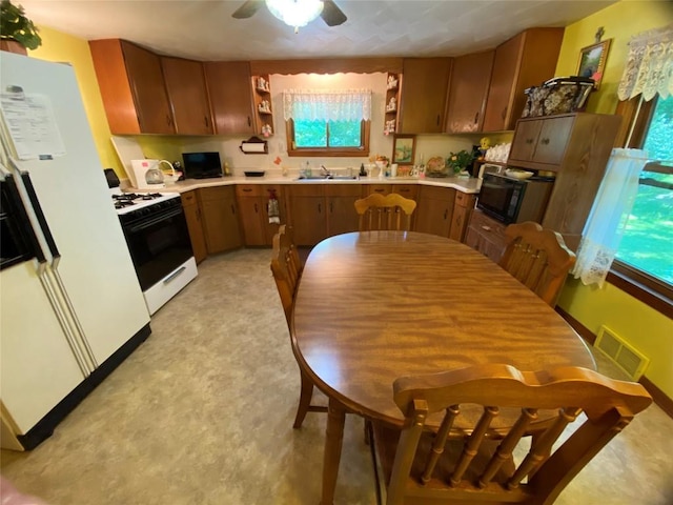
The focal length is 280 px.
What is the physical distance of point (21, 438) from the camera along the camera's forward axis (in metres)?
1.31

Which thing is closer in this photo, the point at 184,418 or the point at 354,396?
the point at 354,396

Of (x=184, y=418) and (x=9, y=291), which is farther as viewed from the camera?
(x=184, y=418)

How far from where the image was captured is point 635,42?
63.7 inches

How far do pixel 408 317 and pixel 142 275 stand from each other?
2129mm

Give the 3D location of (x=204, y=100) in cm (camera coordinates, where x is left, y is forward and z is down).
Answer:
(159, 334, -183)

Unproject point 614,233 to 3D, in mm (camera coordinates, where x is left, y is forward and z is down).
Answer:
(-1772, 1766, -124)

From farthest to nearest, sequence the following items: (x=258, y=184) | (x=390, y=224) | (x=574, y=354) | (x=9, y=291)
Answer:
(x=258, y=184), (x=390, y=224), (x=9, y=291), (x=574, y=354)

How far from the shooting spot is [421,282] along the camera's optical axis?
125 centimetres

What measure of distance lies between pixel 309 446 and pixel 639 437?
164 cm

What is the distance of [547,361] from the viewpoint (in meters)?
0.82

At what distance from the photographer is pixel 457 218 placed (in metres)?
3.09

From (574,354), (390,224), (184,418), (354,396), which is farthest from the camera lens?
(390,224)

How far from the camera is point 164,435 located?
1.41 meters

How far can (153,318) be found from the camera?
2332 mm

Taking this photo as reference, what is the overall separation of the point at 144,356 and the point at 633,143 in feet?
11.6

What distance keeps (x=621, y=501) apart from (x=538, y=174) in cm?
194

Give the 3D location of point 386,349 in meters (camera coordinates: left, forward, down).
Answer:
(-0.16, 0.87, 0.30)

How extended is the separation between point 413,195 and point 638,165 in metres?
1.99

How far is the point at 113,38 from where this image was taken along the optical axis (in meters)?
2.52

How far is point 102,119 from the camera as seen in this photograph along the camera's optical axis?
271 centimetres

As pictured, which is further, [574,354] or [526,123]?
[526,123]

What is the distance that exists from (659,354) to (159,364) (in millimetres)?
3003
